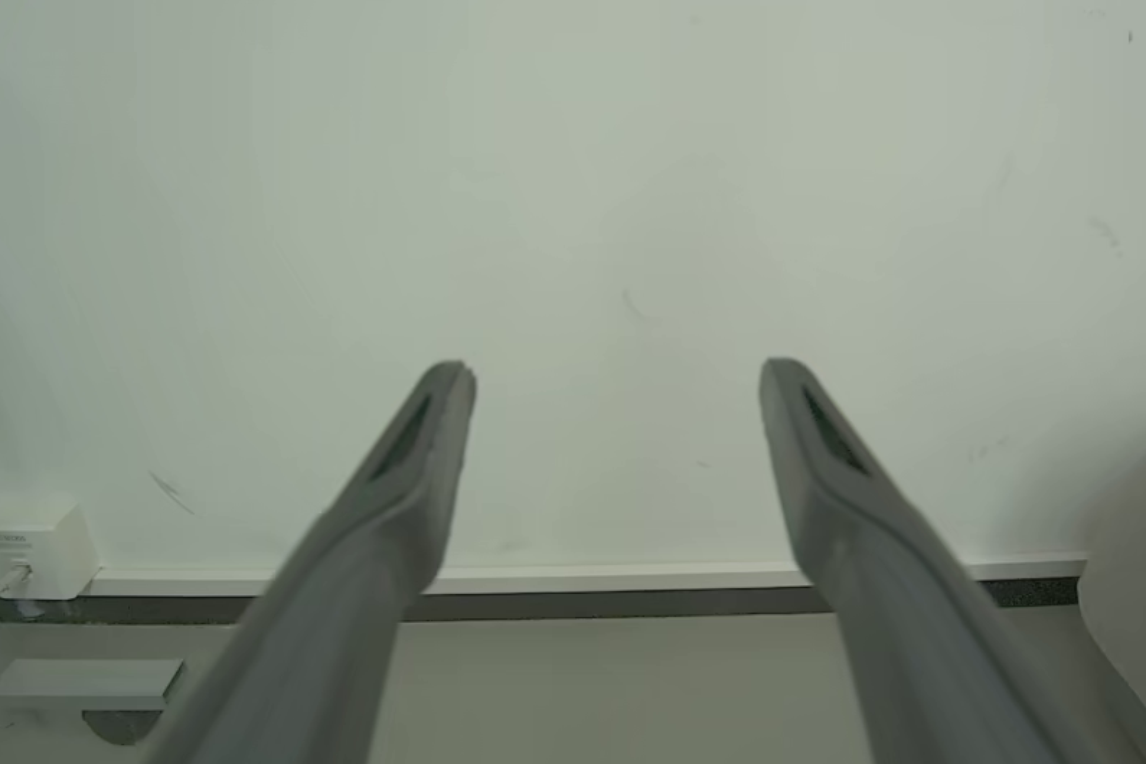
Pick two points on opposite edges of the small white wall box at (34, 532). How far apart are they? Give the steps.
True size ≈ 10.6 cm
Opposite edges: (32, 496), (39, 598)
Apparent size = sqrt((39 - 32)^2 + (598 - 496)^2) = 102 px
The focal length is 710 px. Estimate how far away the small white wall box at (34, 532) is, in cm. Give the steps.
Distance from the camera = focal length * true size / apparent size = 710 * 10.6 / 102 = 73.8 cm
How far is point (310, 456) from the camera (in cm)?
70.4
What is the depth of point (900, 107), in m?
0.58
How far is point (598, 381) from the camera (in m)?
0.68
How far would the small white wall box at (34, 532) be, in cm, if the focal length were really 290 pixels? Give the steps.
Distance from the camera = focal length * true size / apparent size = 290 * 10.6 / 102 = 30.1 cm
